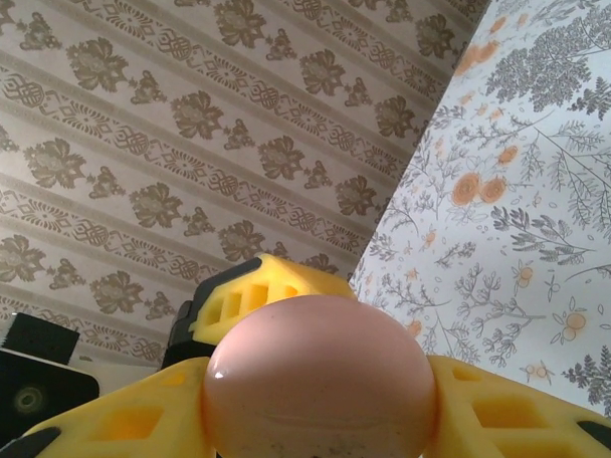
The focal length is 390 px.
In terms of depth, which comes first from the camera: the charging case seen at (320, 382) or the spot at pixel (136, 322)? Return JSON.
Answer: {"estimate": "charging case seen at (320, 382)"}
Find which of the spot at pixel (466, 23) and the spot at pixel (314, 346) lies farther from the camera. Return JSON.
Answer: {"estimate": "spot at pixel (466, 23)"}
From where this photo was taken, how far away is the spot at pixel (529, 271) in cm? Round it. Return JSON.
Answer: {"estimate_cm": 32}
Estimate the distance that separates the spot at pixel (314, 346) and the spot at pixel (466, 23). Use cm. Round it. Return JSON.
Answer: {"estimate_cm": 71}
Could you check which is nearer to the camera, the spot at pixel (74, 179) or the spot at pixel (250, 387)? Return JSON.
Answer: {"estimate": "spot at pixel (250, 387)"}
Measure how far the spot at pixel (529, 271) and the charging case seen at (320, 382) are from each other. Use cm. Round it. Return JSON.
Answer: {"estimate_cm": 30}
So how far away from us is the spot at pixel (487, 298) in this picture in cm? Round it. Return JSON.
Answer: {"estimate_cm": 34}
